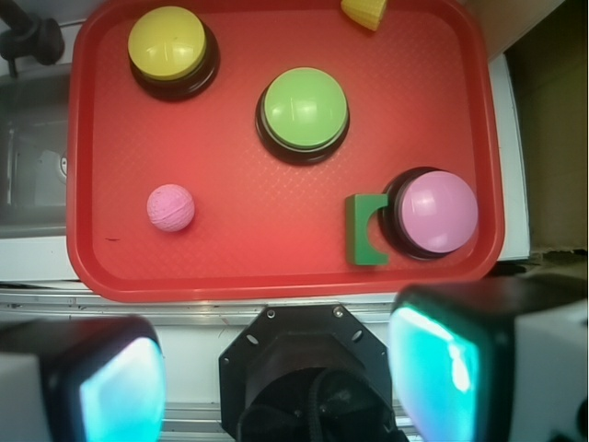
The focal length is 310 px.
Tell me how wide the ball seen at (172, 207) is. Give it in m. 0.041 m
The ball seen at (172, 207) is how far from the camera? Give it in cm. 26.2 cm
